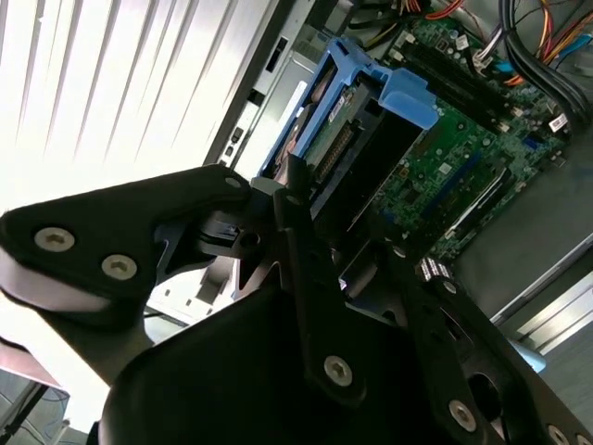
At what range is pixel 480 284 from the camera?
44.5 cm

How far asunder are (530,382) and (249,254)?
81 millimetres

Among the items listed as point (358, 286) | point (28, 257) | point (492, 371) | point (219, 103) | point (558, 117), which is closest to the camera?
point (28, 257)

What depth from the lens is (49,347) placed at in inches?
2.63

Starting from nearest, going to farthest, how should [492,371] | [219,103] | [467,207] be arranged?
[492,371] < [467,207] < [219,103]

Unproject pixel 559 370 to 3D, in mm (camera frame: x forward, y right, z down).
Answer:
(1903, 1384, 787)

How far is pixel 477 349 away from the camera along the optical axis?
99 millimetres

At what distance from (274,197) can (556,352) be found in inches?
89.45

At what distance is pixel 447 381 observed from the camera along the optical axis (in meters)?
0.074

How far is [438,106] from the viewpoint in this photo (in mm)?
425

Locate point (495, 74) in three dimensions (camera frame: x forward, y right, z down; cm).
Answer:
(39.3, 21.6, -15.8)

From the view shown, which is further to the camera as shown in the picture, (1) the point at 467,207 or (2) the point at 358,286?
(1) the point at 467,207

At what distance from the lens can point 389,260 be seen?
0.368 feet

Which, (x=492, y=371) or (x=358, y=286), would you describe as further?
(x=358, y=286)

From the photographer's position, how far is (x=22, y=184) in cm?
54.4

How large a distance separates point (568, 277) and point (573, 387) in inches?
87.01

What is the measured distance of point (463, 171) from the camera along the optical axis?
45.0 centimetres

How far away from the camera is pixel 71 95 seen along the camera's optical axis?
18.56 inches

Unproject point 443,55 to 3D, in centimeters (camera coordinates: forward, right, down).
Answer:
(39.5, 16.1, -17.9)

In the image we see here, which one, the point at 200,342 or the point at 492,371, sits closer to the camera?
the point at 200,342

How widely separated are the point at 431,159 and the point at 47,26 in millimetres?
492

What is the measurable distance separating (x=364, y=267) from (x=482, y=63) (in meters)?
0.356

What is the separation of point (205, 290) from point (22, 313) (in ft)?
1.766
